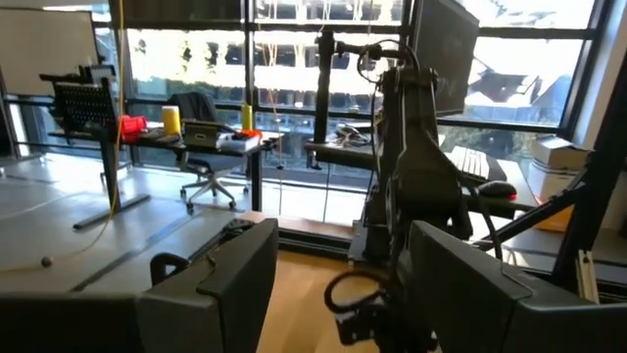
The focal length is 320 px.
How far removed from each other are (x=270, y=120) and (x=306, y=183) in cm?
83.7

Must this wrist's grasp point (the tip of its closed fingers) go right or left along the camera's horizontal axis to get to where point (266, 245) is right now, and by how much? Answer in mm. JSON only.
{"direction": "left", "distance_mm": 24}

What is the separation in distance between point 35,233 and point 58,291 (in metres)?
0.959

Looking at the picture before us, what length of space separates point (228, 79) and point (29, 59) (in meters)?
2.278

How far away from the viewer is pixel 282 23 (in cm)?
331.3

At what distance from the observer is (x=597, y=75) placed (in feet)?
8.902

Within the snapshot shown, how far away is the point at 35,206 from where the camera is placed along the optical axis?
296.5cm

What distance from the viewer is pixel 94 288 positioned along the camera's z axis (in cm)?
190.7

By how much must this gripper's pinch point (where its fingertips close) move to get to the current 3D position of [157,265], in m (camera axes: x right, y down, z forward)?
(-0.329, 0.153, 0.520)

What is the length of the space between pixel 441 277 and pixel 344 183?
338.1 cm

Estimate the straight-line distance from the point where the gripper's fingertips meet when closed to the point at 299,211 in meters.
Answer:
2.870

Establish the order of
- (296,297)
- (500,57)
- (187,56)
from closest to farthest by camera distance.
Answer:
1. (296,297)
2. (500,57)
3. (187,56)

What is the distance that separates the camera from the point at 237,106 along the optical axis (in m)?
3.656

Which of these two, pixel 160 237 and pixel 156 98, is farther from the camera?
pixel 156 98

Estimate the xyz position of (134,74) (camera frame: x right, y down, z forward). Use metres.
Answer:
(-2.217, -1.284, 3.828)

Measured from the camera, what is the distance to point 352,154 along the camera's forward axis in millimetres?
1141

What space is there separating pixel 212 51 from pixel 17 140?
2.869 meters

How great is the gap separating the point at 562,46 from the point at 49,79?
13.886 ft

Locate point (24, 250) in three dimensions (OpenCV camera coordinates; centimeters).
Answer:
(-210.0, 51.2, 225.6)

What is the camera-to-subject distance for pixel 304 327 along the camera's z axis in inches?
20.56

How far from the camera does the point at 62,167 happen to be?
13.118 ft

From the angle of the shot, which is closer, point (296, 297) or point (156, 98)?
point (296, 297)

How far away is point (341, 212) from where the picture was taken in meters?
2.983

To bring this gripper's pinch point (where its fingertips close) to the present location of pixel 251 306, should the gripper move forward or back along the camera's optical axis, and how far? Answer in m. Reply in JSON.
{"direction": "back", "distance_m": 0.032}

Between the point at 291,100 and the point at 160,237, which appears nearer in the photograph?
the point at 160,237

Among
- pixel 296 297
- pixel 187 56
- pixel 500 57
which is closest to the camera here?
pixel 296 297

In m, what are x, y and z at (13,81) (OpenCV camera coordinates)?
(-3.572, -1.147, 3.695)
